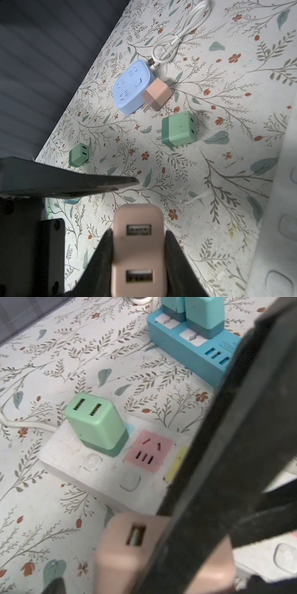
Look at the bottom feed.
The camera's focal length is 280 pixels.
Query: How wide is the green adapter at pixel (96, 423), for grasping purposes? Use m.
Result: ~0.057 meters
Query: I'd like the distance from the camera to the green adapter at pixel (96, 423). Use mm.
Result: ~219 millimeters
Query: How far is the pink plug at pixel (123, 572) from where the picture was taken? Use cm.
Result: ~7.7 centimeters
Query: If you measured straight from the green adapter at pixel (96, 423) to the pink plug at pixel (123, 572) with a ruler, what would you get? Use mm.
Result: ~153 millimeters
